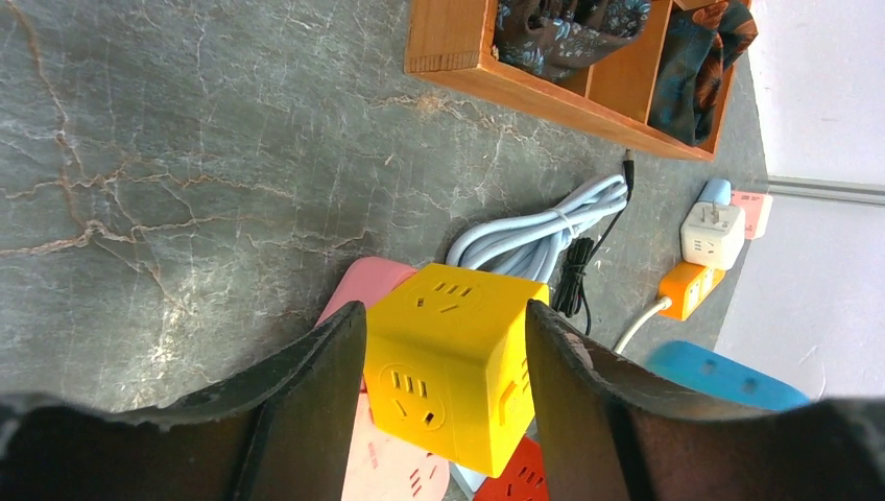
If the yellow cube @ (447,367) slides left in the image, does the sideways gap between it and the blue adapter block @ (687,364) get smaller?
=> no
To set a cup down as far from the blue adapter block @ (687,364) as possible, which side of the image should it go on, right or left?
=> left
